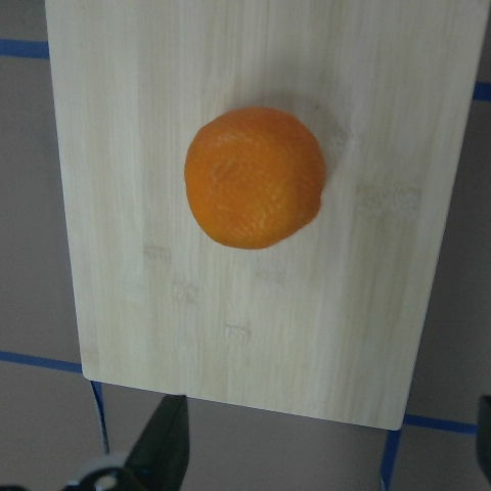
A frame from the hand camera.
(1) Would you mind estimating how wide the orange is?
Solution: 2.6 inches
